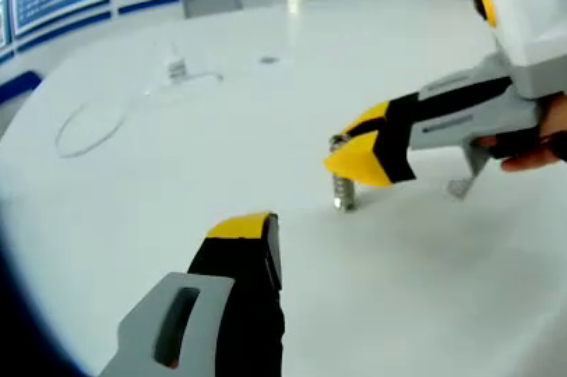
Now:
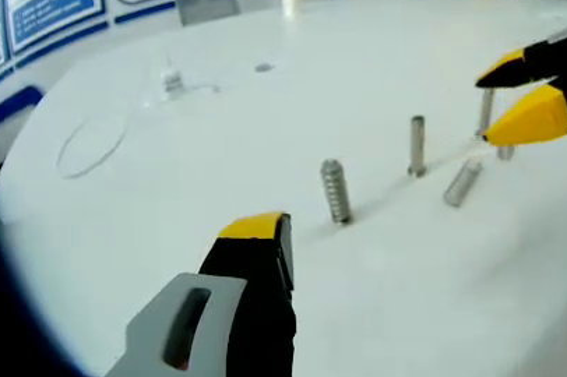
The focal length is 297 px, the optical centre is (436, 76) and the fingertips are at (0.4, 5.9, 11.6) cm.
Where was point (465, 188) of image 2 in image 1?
[466, 181]
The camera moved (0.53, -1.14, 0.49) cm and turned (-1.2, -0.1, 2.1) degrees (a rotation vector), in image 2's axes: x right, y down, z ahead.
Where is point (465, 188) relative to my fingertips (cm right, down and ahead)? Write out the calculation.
In image 1: (466, 181)
Lens distortion: too large to triangulate
Depth by eye ≈ 23.4 cm
Right of the camera ≈ 2.4 cm
Down from the camera ≈ 9.4 cm
Offset = (right, down, depth) - fingertips = (2.4, 9.4, 23.4) - (0.4, 5.9, 11.6) = (2.0, 3.5, 11.8) cm
If I closed now, would that point be between the fingertips? no
